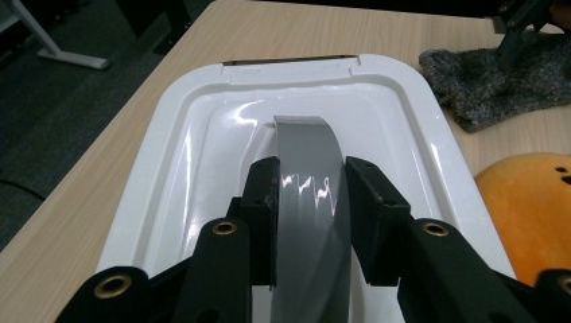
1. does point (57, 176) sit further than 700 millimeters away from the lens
yep
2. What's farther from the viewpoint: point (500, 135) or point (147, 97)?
point (147, 97)
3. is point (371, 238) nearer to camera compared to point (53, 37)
yep
